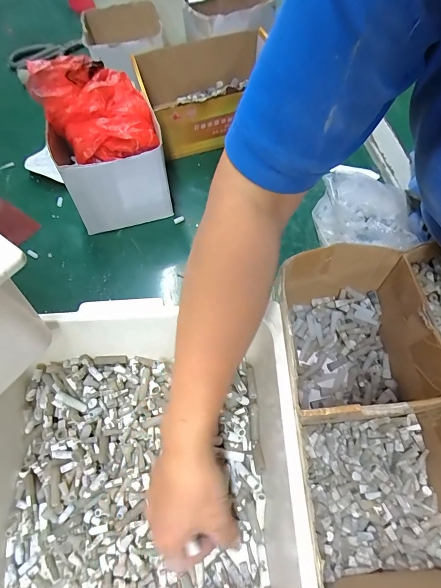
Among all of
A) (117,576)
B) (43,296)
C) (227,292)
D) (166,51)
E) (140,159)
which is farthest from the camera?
(166,51)

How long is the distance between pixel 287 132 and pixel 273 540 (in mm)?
337

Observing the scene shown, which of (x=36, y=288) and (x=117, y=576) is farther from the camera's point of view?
(x=36, y=288)

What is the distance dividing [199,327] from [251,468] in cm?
16.9

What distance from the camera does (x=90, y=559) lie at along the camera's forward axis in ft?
0.99

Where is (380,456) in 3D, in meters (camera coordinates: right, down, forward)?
(0.148, 0.150, 0.315)

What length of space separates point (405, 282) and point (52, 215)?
48.6 centimetres

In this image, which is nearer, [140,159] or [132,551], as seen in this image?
[132,551]

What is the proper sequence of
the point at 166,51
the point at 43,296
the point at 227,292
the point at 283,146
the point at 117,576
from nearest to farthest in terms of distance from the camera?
the point at 283,146 → the point at 227,292 → the point at 117,576 → the point at 43,296 → the point at 166,51

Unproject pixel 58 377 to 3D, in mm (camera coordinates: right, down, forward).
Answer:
(-170, 88, 358)

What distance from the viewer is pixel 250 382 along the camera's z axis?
0.35 metres

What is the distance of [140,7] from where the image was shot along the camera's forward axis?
26.17 inches

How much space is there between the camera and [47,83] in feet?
1.33

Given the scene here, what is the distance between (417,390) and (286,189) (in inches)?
8.87

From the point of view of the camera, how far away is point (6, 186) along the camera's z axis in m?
0.56

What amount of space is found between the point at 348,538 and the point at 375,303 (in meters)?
0.22

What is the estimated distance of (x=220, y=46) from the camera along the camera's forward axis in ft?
2.08

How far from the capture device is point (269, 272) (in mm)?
259

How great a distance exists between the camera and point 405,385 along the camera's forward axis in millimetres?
334

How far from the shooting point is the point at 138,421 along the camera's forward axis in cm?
35.1

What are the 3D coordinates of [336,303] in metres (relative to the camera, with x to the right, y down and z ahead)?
(0.130, 0.010, 0.382)

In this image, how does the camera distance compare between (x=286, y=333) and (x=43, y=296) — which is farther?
(x=43, y=296)

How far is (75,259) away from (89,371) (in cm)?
19.0
